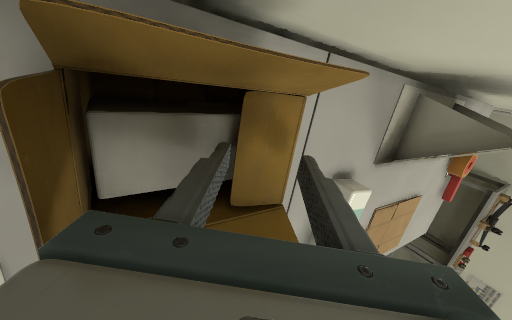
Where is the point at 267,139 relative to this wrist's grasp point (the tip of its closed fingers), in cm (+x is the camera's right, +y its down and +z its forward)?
(0.3, -2.1, 1.5)

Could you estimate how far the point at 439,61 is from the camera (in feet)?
1.166

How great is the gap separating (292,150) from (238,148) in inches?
2.35

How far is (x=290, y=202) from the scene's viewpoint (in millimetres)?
440

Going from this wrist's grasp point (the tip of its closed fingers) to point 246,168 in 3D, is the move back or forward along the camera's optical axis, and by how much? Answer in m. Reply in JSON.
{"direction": "forward", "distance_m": 0.020}

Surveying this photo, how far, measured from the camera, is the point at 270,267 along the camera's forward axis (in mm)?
66

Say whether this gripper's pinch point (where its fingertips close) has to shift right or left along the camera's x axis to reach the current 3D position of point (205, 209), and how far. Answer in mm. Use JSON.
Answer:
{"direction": "left", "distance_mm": 36}

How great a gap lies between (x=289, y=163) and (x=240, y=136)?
6.5 centimetres

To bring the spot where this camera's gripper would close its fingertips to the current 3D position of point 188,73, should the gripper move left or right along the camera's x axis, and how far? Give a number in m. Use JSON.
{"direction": "left", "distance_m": 0.049}

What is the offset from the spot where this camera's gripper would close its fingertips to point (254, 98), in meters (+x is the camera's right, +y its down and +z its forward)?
(-0.010, -0.056, -0.007)

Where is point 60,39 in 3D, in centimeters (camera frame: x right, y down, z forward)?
(-7.8, -4.8, 9.0)

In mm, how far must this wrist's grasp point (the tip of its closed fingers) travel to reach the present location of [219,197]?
81

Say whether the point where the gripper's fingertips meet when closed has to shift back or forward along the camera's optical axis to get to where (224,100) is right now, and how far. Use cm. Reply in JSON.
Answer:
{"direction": "forward", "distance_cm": 6.9}

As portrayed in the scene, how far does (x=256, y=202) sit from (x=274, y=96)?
11.5 cm

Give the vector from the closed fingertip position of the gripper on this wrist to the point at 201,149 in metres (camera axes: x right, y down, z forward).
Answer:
(-0.061, -0.011, 0.010)

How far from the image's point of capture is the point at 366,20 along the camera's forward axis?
22.6cm

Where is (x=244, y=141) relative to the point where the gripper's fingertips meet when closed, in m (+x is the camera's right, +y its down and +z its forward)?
(-0.019, -0.019, 0.008)

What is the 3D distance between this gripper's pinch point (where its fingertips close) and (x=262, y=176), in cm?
3.5

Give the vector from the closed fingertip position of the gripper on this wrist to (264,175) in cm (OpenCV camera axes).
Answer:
(0.1, 1.6, 3.1)

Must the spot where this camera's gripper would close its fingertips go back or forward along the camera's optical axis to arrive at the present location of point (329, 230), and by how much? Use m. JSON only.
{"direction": "back", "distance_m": 0.097}
